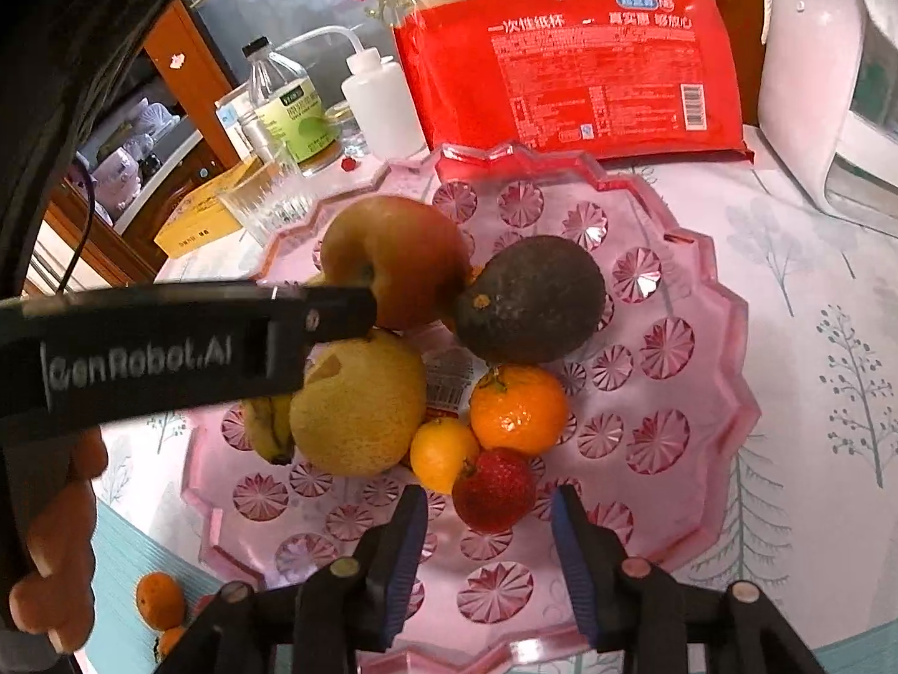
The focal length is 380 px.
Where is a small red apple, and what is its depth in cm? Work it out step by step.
Position in the image: (492, 488)
Endpoints: (463, 522), (528, 459)
Size in the image = sqrt((528 - 463)^2 + (522 - 459)^2) = 91 px
Real size: about 3.6 cm
Depth = focal length * real size / size in the image = 380 * 3.6 / 91 = 15.0 cm
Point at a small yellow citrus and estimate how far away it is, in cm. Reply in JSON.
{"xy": [442, 454], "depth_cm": 16.3}
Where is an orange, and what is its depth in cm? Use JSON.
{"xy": [519, 407], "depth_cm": 15.8}
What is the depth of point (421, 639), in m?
0.11
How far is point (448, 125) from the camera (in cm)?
22.7
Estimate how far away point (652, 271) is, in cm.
16.4
